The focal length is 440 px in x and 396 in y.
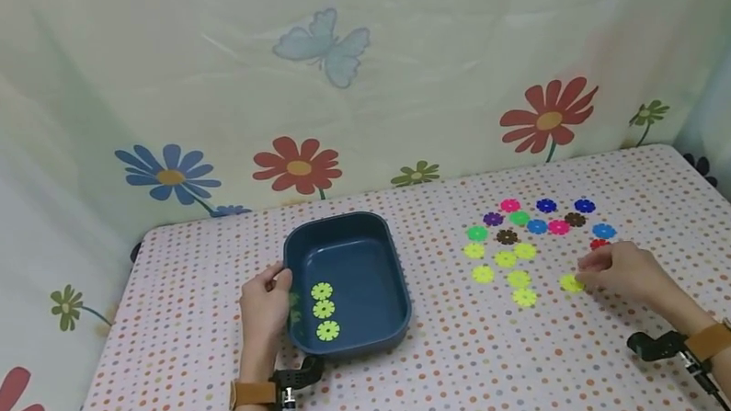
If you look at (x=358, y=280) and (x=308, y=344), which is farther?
(x=358, y=280)

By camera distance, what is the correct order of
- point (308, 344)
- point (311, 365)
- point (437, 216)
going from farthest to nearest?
point (437, 216)
point (308, 344)
point (311, 365)

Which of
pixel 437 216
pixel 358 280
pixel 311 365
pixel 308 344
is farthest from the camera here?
pixel 437 216

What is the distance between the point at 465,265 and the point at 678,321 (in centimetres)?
28.9

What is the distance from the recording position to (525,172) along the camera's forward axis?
0.792 m

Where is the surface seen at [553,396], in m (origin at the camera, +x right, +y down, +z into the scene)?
(0.227, 0.255, 0.513)

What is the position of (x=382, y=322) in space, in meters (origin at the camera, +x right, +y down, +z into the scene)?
(0.025, 0.185, 0.620)

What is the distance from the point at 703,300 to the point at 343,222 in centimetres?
53.2

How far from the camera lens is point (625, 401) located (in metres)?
0.495

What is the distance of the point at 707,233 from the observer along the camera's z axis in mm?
636

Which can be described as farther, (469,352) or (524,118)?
(524,118)

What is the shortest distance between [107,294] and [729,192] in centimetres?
107.5

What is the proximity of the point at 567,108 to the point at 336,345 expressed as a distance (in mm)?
542

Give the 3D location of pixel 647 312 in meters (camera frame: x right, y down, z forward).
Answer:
(0.376, 0.158, 0.563)

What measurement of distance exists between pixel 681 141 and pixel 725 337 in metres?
0.538

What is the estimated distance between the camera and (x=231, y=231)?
83.0 cm

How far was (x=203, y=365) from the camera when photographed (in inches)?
25.03

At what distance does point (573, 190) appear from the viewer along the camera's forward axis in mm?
743

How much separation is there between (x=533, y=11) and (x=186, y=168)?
1.911ft

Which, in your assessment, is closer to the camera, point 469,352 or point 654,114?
point 469,352

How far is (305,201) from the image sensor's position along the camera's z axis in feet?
2.763

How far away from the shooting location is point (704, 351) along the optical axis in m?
0.420

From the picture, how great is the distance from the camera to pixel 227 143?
2.327 feet
